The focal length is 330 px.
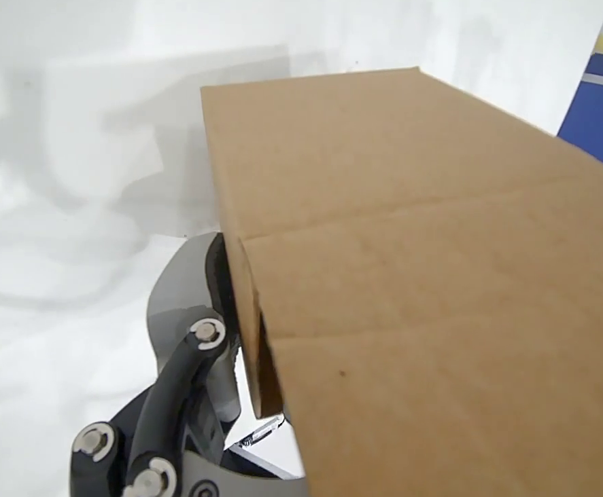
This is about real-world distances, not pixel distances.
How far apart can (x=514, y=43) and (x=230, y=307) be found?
30.5 centimetres

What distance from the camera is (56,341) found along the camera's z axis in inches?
5.09

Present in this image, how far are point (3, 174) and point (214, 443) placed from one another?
105 mm

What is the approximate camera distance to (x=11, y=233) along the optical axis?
0.103 meters

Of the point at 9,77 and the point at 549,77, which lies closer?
the point at 9,77

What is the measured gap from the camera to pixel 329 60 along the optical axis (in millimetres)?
162

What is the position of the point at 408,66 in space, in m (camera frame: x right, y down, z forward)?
(0.063, -0.107, 0.200)

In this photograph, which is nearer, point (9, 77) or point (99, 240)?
point (9, 77)

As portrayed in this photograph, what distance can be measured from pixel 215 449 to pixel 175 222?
0.321 ft

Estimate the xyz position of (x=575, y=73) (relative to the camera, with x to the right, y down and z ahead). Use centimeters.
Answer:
(30.6, -19.6, 37.6)

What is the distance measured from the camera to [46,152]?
0.329 feet

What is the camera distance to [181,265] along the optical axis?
10.2 centimetres

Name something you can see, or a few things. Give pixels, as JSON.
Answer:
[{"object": "carton", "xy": [462, 347]}]

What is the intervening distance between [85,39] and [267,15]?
7.0 centimetres

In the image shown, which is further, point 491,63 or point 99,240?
point 491,63

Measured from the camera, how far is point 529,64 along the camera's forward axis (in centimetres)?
29.6

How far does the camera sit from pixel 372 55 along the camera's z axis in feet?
0.581

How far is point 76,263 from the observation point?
0.122 m
